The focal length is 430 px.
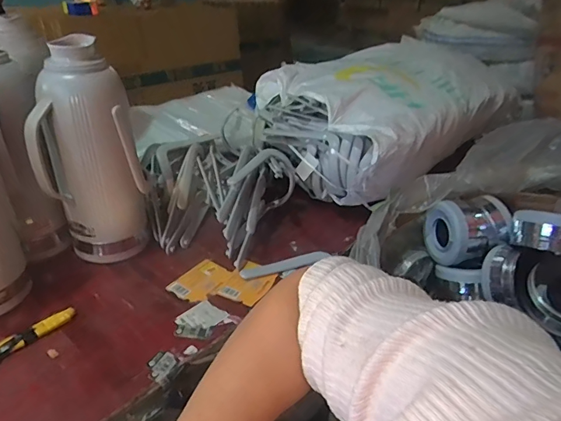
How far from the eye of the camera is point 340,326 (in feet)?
1.032

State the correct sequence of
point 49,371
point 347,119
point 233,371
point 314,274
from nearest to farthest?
point 233,371
point 314,274
point 49,371
point 347,119

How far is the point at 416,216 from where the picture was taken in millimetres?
907

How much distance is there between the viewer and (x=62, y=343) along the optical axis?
1.981ft

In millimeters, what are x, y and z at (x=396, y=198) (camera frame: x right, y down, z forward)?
(237, -25, 879)

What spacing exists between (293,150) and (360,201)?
178 mm

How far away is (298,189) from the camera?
3.162 feet

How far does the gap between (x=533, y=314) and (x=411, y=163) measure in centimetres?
35.2

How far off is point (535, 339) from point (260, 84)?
0.880m

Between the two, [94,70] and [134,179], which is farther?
[134,179]

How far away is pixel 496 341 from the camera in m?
0.230

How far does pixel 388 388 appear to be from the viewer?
0.829 ft

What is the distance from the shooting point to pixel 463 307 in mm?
254

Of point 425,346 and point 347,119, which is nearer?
point 425,346

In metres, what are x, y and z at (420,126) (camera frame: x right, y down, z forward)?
(0.290, -0.174, 0.885)

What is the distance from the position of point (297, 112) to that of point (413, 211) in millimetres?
320

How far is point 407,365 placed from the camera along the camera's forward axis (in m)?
0.246

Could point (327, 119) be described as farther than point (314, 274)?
Yes

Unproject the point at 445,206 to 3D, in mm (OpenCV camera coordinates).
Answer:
(335, -8, 872)

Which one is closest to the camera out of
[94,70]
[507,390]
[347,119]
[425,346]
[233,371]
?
[507,390]

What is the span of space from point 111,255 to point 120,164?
0.601ft

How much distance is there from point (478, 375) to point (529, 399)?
24mm

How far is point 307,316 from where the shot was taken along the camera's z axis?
0.353 metres
